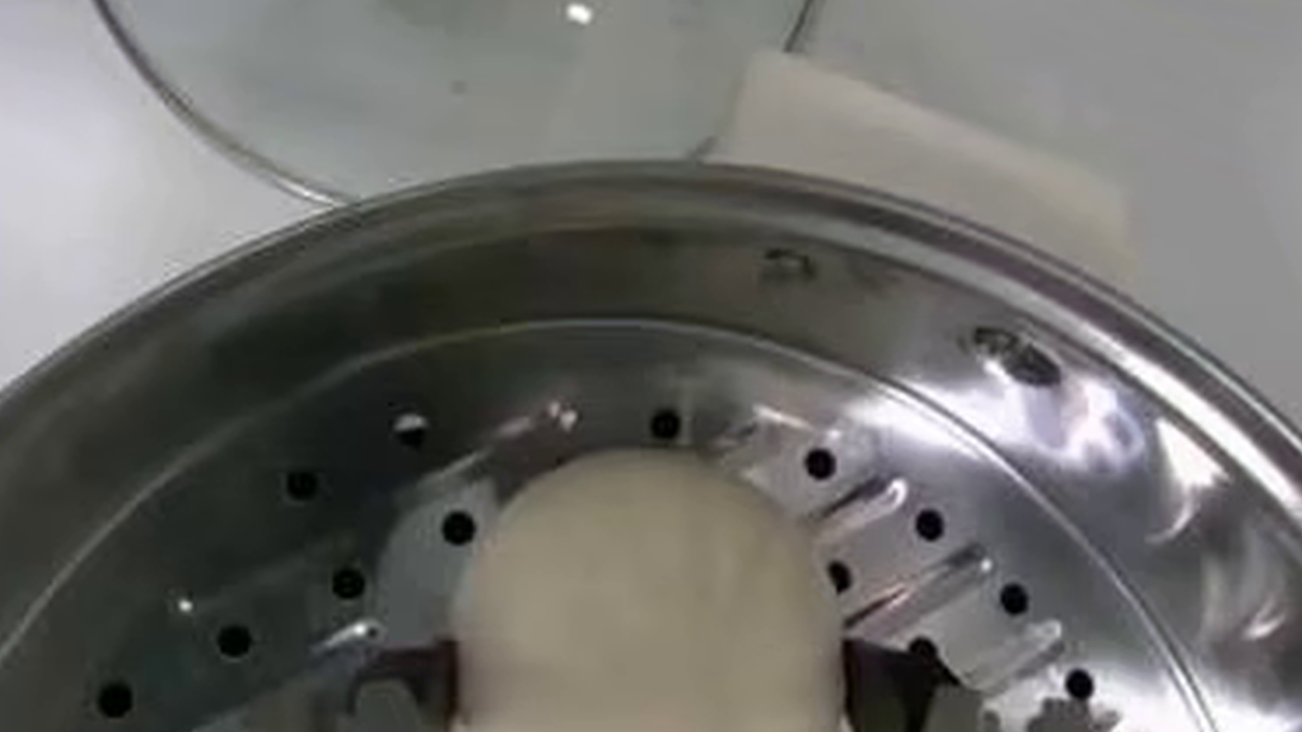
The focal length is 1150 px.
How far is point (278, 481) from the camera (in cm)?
24.4
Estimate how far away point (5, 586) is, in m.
0.22
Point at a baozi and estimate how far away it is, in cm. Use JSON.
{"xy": [645, 621], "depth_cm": 22.3}
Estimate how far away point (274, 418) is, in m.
0.24
